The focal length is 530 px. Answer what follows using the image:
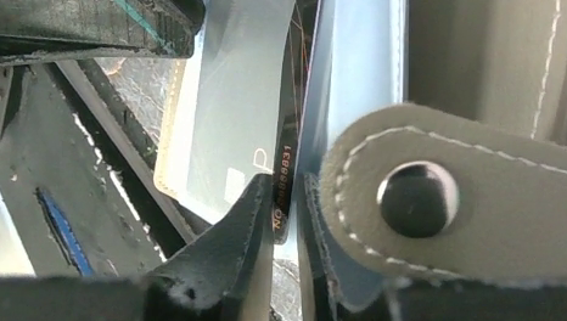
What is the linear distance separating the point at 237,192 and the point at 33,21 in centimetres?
8.1

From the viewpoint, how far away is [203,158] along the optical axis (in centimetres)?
18.0

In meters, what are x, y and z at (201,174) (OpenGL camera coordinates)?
(-0.028, -0.005, -0.182)

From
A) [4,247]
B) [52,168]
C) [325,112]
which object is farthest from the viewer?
[4,247]

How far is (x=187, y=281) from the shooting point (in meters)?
0.077

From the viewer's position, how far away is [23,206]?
33.2cm

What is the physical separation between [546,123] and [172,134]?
5.56 inches

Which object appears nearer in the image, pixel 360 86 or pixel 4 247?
pixel 360 86

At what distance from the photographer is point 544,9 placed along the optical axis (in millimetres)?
81

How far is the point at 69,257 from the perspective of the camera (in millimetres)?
287

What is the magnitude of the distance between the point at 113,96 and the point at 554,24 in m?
0.221

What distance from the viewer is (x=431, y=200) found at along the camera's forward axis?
0.070 m

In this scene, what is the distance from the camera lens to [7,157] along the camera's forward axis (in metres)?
0.344

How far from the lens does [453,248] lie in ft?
0.230

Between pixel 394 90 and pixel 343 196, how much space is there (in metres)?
0.030

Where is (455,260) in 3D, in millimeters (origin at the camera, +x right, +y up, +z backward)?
(23, -13, -70)

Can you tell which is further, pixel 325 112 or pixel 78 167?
pixel 78 167

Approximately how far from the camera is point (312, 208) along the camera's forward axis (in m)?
0.112

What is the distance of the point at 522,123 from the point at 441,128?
0.079ft

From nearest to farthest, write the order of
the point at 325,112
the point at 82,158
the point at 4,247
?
the point at 325,112 < the point at 82,158 < the point at 4,247

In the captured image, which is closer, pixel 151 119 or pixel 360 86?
pixel 360 86

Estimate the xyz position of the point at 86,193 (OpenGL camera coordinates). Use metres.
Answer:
(-0.102, -0.017, -0.276)

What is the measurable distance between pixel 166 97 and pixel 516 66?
0.160 m
